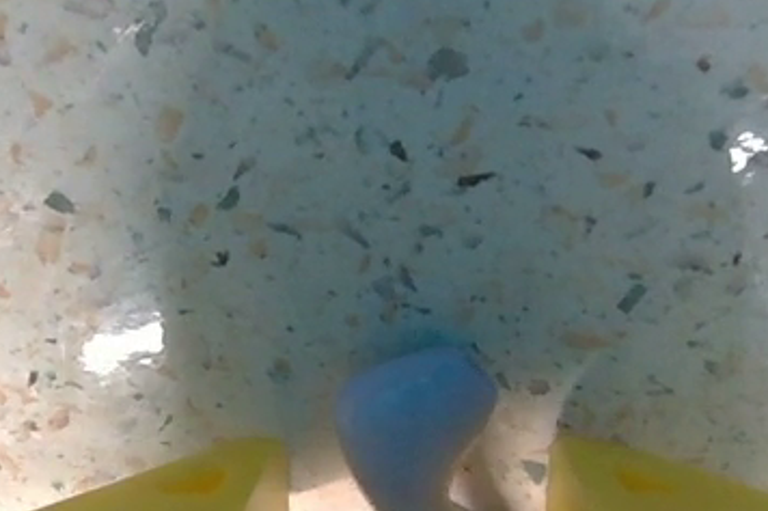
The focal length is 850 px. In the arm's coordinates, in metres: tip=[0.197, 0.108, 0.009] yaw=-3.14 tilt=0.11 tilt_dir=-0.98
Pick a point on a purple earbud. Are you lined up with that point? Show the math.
Purple earbud: at (423, 456)
Where the gripper would land: (416, 479)
Error right in the image ~ 0.001 m
Error up in the image ~ 0.010 m
Image right, in the arm's axes = (cos(yaw), sin(yaw)) = (cos(-3.14), sin(-3.14)) = (-1.000, -0.002)
Image up, in the arm's axes = (-sin(yaw), cos(yaw)) = (0.002, -1.000)
Move = error right * image right + error up * image up = 0.001 * (-1.000, -0.002) + 0.010 * (0.002, -1.000) = (-0.001, -0.010) m
Goal = tip + move = (0.197, 0.108) + (-0.001, -0.010) = (0.196, 0.098) m
Distance to move = sqrt((-0.001)**2 + (-0.010)**2) = 0.010 m
Lined up (within 0.02 m)? 0.010 < 0.02, so yes
